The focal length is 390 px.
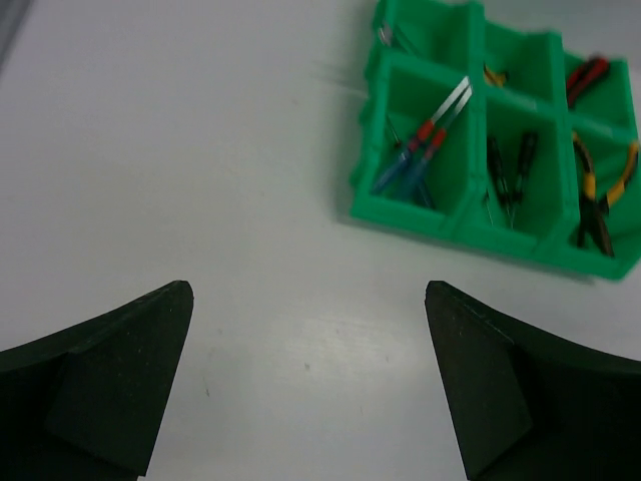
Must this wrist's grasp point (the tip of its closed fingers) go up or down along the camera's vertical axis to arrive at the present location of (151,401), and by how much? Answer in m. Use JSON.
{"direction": "down", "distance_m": 0.030}

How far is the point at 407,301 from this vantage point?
0.444 meters

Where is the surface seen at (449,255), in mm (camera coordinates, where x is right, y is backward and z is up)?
(154, -479, -11)

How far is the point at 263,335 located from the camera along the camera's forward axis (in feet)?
1.278

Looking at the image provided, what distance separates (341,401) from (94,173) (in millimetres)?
340

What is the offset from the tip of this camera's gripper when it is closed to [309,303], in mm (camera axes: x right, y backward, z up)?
(-8, -263, -44)

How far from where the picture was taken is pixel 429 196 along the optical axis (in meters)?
0.482

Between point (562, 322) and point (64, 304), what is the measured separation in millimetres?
558

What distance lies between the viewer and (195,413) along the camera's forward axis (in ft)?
1.152

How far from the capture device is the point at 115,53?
44.6 cm

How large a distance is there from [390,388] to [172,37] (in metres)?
0.481

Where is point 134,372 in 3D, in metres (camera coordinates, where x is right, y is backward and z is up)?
(-0.051, -0.105, -0.034)

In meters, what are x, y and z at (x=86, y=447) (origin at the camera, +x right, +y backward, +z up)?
(-0.051, -0.084, -0.044)

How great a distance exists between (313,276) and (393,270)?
0.095 meters

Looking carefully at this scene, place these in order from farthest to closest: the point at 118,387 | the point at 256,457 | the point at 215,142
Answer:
the point at 215,142 → the point at 256,457 → the point at 118,387

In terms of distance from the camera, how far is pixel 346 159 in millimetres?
484

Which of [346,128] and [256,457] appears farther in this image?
[346,128]

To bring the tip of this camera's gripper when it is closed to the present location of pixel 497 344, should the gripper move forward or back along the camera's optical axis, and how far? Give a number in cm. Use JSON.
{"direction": "back", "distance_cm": 6.0}

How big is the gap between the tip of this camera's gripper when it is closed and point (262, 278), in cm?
26.5

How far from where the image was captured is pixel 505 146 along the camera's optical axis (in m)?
0.536

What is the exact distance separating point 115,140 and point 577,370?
0.457m

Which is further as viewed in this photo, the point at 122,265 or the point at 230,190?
the point at 230,190

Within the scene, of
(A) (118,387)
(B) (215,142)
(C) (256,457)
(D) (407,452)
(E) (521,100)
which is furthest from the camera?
(E) (521,100)

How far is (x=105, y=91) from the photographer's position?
1.404 ft

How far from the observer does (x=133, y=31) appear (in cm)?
46.2

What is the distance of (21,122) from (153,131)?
12.5 centimetres

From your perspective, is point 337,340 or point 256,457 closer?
point 256,457
